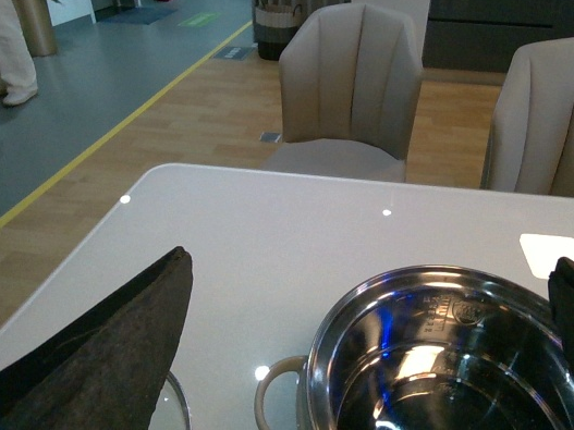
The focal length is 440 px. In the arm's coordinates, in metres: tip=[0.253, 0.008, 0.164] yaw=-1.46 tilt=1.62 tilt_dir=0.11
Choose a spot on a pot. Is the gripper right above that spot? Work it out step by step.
Pot: pixel (450, 366)
Where the gripper would land: below the picture
Offset right in the picture ≈ 0.113 m
Offset up in the picture ≈ 0.197 m
Picture right, in the arm's axes = (cos(yaw), sin(yaw)) = (cos(-1.46), sin(-1.46)) = (0.111, -0.994)
Picture up, in the arm's axes = (-sin(yaw), cos(yaw)) = (0.994, 0.111)
Move = offset right * picture right + offset up * picture up = 0.113 * (0.111, -0.994) + 0.197 * (0.994, 0.111) = (0.208, -0.090) m
Target = tip + move = (0.253, 0.008) + (0.208, -0.090) = (0.461, -0.082) m
Distance to move = sqrt(0.208^2 + (-0.090)^2) = 0.227 m
Lined up (within 0.02 m)? 0.227 >= 0.02, so no
